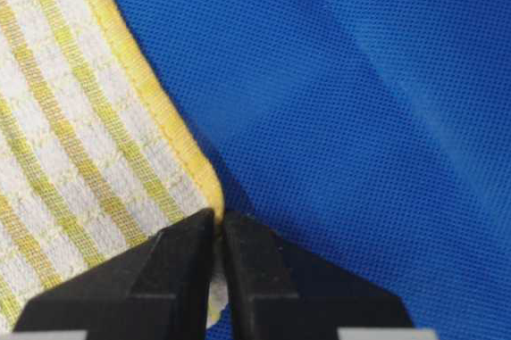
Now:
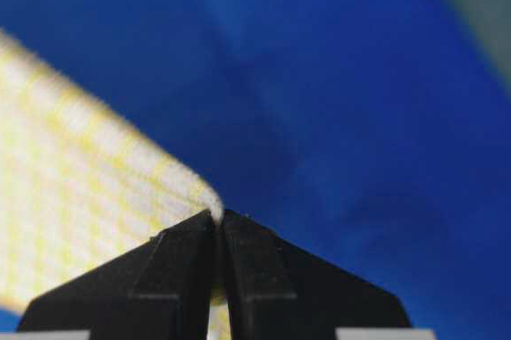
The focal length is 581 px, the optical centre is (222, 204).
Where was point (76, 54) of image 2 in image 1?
out of view
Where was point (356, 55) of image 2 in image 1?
out of view
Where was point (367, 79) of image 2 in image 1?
out of view
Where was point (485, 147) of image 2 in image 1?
out of view
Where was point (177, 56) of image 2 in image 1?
out of view
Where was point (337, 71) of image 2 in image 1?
out of view
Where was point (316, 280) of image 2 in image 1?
on the gripper
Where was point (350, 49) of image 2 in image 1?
out of view
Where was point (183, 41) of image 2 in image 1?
out of view
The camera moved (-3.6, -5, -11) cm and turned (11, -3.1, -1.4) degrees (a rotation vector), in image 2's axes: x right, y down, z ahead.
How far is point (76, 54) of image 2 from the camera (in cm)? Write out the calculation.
Same point in image 1: out of view, so can't triangulate
Depth ≈ 33.9 cm
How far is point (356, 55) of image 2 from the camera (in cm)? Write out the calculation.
Same point in image 1: out of view, so can't triangulate
Depth ≈ 31.5 cm
